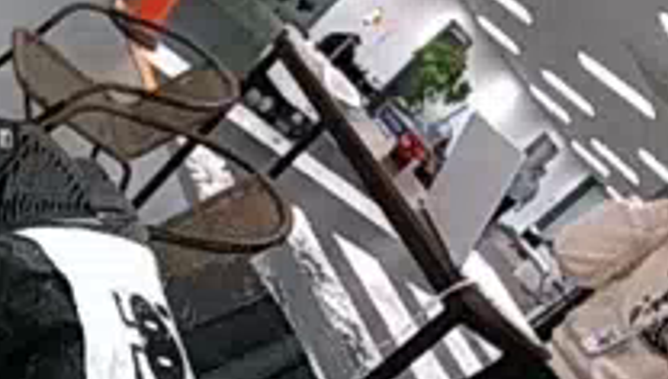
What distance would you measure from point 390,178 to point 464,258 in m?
0.375

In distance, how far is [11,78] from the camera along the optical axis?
110.52 inches

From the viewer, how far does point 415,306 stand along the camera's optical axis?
16.811ft

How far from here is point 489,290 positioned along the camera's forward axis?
1.371 m

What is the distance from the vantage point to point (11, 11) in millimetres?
3590

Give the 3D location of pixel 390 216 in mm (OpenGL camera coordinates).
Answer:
(120, -62, -1519)

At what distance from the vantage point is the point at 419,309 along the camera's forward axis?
5.123 m

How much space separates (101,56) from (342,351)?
2.203 m

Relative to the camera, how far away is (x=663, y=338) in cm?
149.4

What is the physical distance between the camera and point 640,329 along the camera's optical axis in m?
1.534

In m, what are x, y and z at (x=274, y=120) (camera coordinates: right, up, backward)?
(-0.507, 0.568, -5.896)

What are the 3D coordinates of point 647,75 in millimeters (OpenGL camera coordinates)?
(2712, 979, -6225)

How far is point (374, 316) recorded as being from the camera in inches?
165.42

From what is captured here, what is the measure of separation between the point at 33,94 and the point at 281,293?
1.812 metres

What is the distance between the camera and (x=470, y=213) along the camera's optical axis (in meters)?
1.328
